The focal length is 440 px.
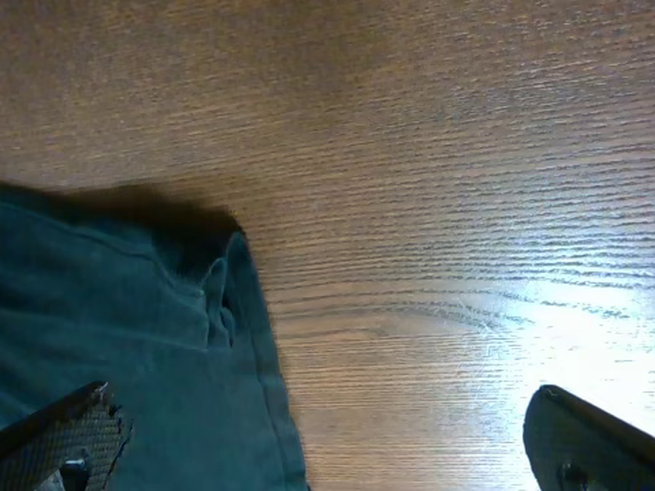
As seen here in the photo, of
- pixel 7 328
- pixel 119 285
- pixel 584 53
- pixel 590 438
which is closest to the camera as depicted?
pixel 590 438

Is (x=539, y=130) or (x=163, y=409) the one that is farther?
(x=163, y=409)

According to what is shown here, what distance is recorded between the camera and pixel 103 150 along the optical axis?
174 millimetres

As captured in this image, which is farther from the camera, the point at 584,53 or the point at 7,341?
the point at 7,341

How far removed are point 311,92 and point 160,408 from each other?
17.9cm

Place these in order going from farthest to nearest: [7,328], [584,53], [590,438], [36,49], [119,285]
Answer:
[7,328]
[119,285]
[36,49]
[584,53]
[590,438]

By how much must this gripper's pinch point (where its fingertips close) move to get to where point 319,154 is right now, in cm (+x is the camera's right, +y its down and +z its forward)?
(-0.1, -6.8, 6.9)

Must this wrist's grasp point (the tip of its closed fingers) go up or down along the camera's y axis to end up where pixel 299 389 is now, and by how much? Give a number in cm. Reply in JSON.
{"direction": "down", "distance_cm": 3.5}

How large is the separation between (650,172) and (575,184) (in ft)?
0.078

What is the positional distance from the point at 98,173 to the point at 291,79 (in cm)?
8.9

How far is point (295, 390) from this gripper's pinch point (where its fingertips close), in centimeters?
12.6

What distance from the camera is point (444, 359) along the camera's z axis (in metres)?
0.196

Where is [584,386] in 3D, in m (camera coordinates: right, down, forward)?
(0.112, 0.061, 0.193)

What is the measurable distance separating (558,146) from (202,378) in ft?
0.605

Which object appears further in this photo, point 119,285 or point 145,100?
point 119,285

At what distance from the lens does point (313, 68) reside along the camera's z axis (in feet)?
0.497

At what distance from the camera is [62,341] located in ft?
0.722

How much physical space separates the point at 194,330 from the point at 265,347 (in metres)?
0.033

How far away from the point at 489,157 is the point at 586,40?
45 mm

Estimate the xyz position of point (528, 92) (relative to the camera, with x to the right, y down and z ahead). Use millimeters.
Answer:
(66, -51, 146)

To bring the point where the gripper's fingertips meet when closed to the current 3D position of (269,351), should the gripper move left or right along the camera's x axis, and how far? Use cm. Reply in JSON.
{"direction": "left", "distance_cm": 2.6}

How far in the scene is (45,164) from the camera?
180 millimetres

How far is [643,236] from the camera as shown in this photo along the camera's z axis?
16.2 centimetres

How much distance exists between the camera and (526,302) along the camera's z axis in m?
0.179

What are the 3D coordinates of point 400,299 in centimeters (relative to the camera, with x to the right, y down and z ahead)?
(3.0, 2.3, 18.6)

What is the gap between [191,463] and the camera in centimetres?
24.5

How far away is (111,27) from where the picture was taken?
15.4 cm
